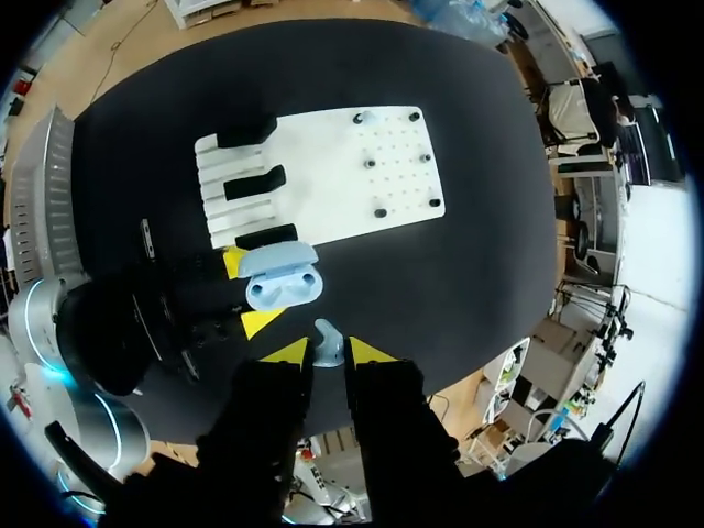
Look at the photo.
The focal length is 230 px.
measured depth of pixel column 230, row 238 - 10 inches
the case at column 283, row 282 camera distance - 5 inches
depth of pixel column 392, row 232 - 11 inches
